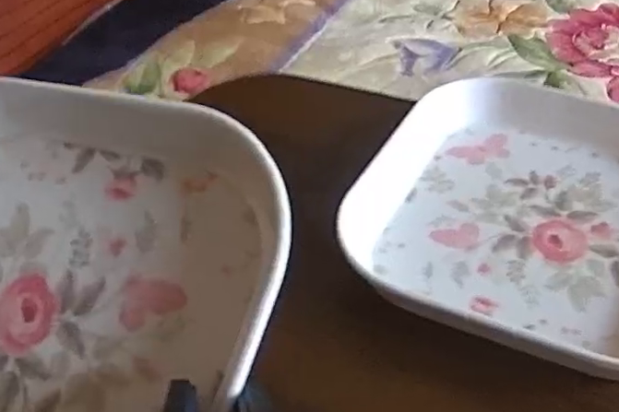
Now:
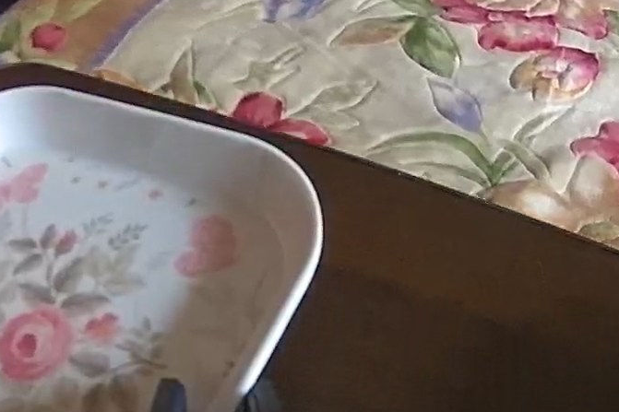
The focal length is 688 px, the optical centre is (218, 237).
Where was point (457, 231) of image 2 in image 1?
out of view
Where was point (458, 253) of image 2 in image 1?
out of view
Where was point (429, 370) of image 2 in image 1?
out of view
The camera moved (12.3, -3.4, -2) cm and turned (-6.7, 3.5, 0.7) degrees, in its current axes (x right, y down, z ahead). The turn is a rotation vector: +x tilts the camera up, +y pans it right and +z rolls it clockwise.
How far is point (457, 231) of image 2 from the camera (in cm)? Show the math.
Match in image 1: out of view, so can't triangulate
Depth ≈ 26.6 cm
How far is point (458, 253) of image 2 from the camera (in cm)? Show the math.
Match in image 1: out of view, so can't triangulate
Depth ≈ 25.9 cm
